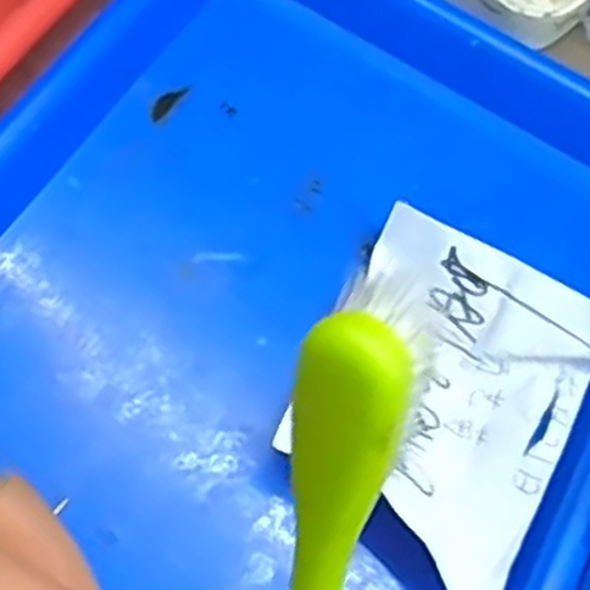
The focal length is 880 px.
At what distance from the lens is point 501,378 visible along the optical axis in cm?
32.8

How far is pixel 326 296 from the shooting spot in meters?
0.336

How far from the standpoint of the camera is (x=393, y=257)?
33.2cm

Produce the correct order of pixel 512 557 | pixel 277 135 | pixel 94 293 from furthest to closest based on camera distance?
pixel 277 135, pixel 94 293, pixel 512 557

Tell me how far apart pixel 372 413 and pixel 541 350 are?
0.249 metres

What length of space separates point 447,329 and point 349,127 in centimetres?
9.7

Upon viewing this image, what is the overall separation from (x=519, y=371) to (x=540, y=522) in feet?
0.186

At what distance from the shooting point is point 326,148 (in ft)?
1.196

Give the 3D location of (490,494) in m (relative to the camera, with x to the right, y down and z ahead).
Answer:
(0.067, 0.068, 0.305)

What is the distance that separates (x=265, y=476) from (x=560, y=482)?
0.100m

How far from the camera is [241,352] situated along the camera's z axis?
32.5cm

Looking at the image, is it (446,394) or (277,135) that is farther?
(277,135)

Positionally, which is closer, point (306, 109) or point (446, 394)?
point (446, 394)

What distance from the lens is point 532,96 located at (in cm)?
36.4

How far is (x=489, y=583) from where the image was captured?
28.7 cm

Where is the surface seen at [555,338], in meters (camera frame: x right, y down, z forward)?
(0.093, 0.015, 0.319)

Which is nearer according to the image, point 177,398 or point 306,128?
point 177,398

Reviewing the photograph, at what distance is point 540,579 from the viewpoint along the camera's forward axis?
0.936 feet

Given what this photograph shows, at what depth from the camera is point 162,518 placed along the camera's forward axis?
0.983 feet

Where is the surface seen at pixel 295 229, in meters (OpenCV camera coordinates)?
(0.000, -0.026, 0.347)

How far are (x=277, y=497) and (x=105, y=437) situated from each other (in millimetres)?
63

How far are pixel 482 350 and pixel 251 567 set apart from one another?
114mm

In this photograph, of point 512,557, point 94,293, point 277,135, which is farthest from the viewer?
point 277,135
